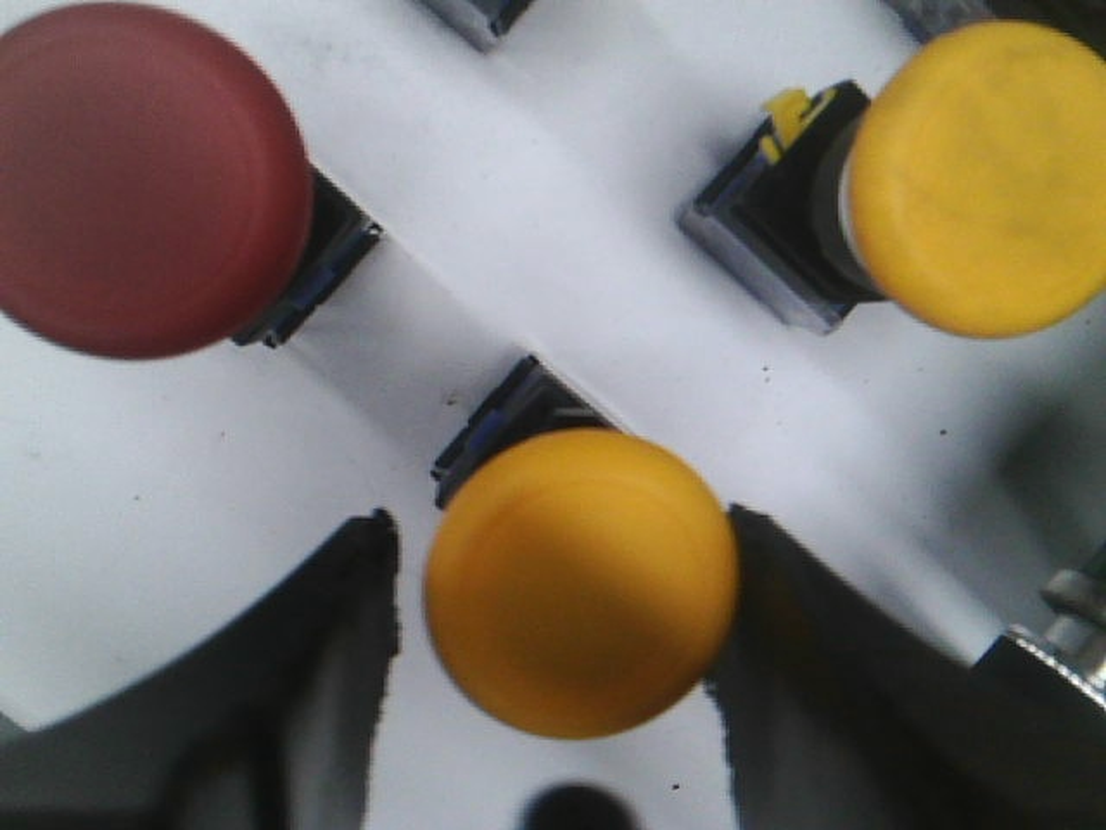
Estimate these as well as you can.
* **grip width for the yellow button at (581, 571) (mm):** 37
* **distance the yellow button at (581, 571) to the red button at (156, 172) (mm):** 65
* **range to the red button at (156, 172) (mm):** 92
